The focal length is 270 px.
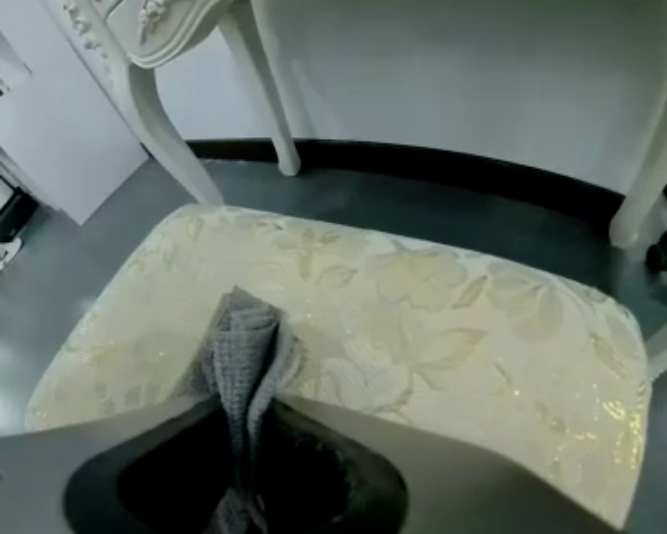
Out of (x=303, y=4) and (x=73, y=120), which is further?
(x=73, y=120)

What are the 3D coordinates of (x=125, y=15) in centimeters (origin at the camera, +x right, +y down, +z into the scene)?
(-22.0, -30.7, 18.8)

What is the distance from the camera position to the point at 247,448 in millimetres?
92

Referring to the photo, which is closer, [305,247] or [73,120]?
[305,247]

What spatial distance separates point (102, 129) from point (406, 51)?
1406mm

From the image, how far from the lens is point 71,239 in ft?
3.214

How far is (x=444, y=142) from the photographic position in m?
0.664

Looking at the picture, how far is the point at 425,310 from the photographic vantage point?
119mm

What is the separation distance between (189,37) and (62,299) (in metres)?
1.181

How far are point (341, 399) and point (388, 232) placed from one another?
0.635 m

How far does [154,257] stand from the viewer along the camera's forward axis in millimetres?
164

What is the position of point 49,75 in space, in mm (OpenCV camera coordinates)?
(-1205, -903, 635)

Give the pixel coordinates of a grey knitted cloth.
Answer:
[247,343]

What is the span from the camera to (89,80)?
0.812 m

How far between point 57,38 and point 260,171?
1.208 m

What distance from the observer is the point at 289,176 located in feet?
2.924

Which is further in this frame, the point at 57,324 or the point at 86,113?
the point at 86,113

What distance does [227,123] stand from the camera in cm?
88.0
